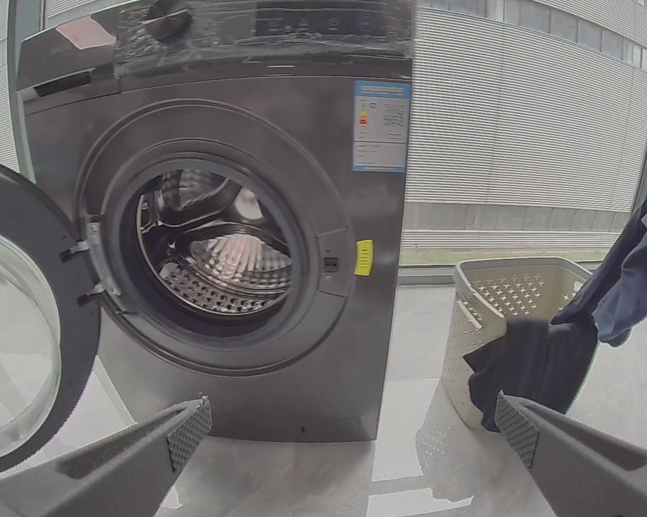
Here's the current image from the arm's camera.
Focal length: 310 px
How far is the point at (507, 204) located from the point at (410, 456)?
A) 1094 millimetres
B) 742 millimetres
A
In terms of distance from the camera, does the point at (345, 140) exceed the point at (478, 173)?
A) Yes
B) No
B
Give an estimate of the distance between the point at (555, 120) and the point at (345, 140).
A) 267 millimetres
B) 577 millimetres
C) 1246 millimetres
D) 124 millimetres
C
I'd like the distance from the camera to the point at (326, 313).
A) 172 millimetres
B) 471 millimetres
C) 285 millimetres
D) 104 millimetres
B
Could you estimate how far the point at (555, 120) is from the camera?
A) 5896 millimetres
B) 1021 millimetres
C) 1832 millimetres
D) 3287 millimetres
B
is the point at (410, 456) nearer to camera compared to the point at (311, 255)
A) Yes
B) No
B
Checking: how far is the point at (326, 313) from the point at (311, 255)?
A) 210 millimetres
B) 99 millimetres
B
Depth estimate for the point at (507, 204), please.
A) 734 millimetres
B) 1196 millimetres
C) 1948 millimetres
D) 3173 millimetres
B
